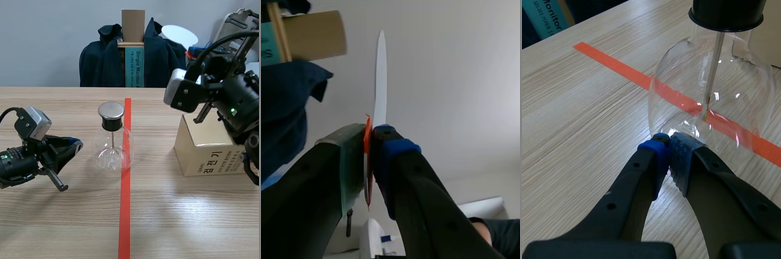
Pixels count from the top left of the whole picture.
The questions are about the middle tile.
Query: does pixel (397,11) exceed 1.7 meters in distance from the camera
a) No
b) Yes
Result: a
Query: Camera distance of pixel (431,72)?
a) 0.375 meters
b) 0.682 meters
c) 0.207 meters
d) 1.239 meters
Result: d
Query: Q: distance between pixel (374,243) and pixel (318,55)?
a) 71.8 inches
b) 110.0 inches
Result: a
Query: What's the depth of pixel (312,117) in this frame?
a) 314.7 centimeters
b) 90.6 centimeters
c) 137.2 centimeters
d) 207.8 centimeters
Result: c
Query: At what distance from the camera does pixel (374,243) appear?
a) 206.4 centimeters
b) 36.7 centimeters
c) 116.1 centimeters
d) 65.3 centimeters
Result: a
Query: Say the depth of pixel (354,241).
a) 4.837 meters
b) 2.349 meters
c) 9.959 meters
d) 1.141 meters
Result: b
